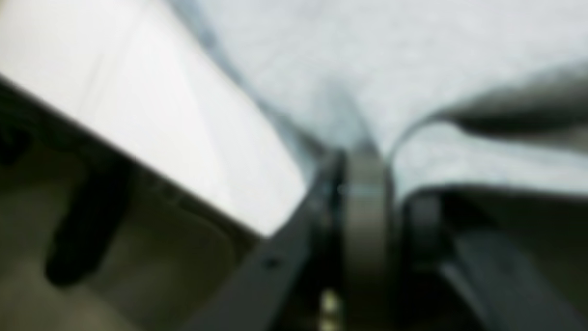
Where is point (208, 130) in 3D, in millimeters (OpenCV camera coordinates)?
(-47, -19, 319)

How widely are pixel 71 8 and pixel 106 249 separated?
900 mm

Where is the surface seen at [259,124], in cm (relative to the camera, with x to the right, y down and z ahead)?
(-1.7, -2.1, 30.1)

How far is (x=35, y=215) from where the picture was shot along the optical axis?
4.418 ft

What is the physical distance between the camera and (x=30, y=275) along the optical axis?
131.4 cm

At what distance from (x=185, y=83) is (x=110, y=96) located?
5.9 cm

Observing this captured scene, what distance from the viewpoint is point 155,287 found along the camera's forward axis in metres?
1.129

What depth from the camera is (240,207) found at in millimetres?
297

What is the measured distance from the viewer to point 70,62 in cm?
38.8

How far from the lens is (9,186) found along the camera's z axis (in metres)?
1.413

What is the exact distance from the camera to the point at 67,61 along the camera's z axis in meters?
0.390

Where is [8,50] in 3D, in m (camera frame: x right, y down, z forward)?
(-0.199, -0.079, 0.425)

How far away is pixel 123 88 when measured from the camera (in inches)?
14.14

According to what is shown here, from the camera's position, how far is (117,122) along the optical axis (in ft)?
1.166
